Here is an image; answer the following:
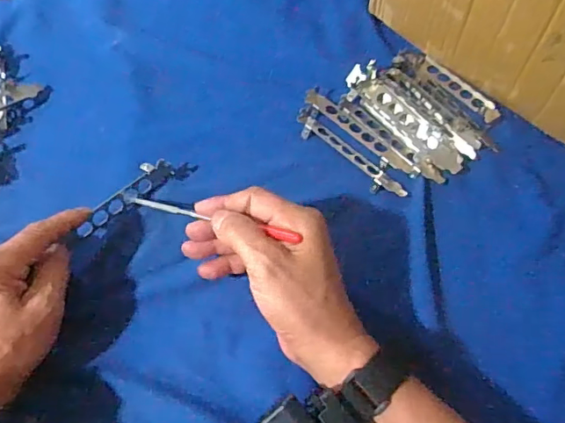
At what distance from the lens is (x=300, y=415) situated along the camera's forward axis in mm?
298

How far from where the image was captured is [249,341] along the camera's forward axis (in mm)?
373

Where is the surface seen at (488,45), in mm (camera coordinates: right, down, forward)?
(183, -148, 443)

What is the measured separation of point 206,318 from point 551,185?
1.054 feet

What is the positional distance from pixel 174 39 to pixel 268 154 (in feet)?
0.608

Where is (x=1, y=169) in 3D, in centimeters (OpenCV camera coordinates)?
(-24.4, -3.7, 45.1)

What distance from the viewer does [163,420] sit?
1.160 feet

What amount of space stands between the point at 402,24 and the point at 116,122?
0.988 ft

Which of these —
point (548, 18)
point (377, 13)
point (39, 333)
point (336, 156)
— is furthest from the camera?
point (377, 13)

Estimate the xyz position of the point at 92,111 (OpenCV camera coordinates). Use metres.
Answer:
(-0.181, -0.097, 0.492)

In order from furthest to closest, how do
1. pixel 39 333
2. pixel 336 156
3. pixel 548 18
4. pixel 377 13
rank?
pixel 377 13 > pixel 336 156 > pixel 548 18 > pixel 39 333

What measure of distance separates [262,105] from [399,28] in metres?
0.168

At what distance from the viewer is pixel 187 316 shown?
15.21 inches

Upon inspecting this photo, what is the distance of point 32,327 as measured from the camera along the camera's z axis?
1.101 ft

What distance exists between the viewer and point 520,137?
468 millimetres

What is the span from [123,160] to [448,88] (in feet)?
1.038

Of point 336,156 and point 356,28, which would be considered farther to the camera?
point 356,28

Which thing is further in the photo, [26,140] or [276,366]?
[26,140]

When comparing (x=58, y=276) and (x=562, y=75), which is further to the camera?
(x=562, y=75)

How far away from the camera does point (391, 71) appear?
494 mm

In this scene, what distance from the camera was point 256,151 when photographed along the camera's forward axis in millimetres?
471

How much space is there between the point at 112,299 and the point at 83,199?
0.106m

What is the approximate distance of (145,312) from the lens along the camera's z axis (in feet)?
1.267
